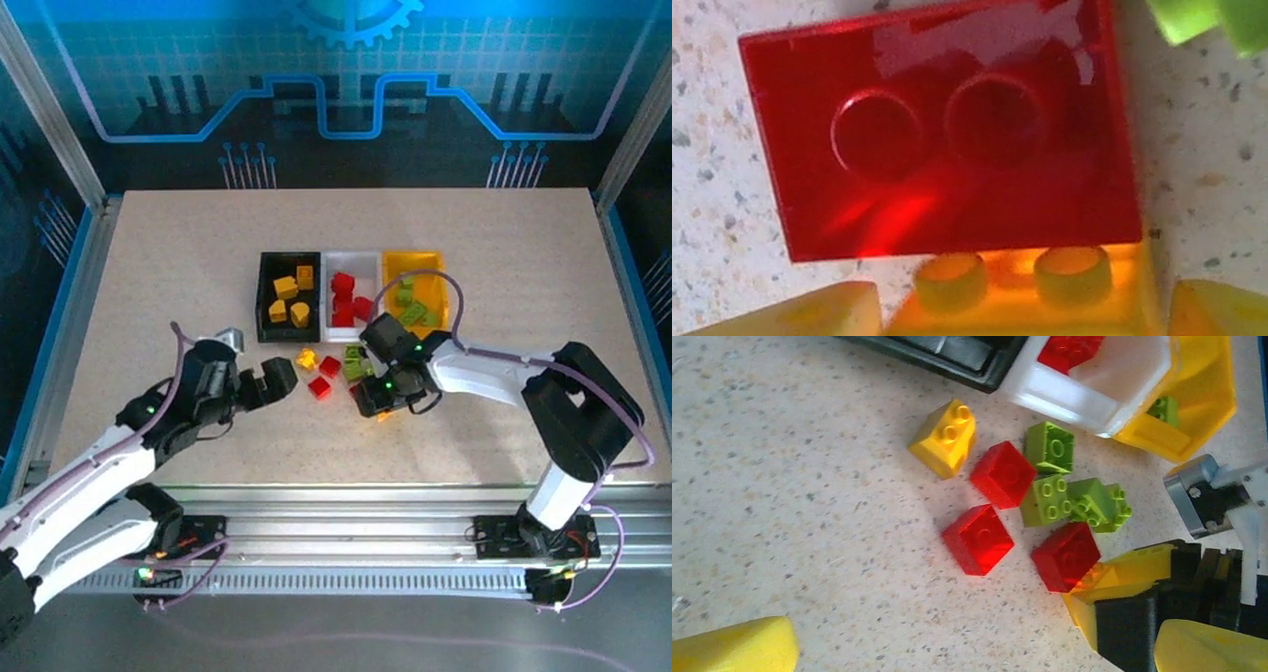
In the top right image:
The red brick at (950, 121) width? In centimetres, please. Answer in JSON.
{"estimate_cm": 3.1}
From the camera, how far is the red brick at (950, 121)? In centimetres, please. Answer in JSON.
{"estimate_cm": 7.8}
